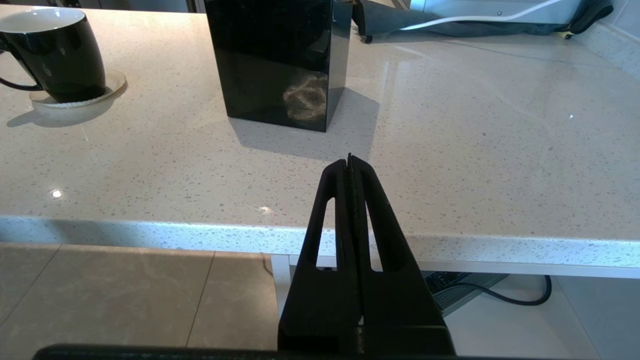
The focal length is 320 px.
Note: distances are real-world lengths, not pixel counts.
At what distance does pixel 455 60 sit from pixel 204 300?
3.447 feet

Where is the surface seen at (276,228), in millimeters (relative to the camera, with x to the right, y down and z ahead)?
(-39, 41, 283)

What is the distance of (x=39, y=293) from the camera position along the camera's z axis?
3.686 ft

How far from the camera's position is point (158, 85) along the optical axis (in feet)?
1.521

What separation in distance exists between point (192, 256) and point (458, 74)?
111.1cm

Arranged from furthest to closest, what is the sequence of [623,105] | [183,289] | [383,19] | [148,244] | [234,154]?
[183,289], [383,19], [623,105], [234,154], [148,244]

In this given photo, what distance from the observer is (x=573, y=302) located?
63.2 centimetres

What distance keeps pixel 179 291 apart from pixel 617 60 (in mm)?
1319

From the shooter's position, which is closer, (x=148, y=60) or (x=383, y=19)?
(x=148, y=60)

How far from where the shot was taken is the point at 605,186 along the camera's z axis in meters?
0.337

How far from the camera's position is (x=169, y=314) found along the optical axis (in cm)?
108.2

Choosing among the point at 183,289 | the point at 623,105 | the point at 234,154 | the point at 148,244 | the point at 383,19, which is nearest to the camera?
the point at 148,244

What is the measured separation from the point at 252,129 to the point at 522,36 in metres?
0.616

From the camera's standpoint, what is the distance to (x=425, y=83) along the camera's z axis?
1.612 ft

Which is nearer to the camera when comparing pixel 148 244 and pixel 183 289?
pixel 148 244

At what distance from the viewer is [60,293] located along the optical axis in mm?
1124

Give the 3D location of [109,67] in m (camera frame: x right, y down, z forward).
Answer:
(-0.334, -0.180, 0.504)

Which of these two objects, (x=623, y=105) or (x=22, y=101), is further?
(x=623, y=105)

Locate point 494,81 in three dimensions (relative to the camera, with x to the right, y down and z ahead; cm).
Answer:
(27.1, -15.7, 50.5)

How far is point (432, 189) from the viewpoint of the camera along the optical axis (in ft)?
1.062

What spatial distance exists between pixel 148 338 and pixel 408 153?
3.516ft

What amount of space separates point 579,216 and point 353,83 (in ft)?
1.050

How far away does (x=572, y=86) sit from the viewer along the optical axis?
1.650 ft
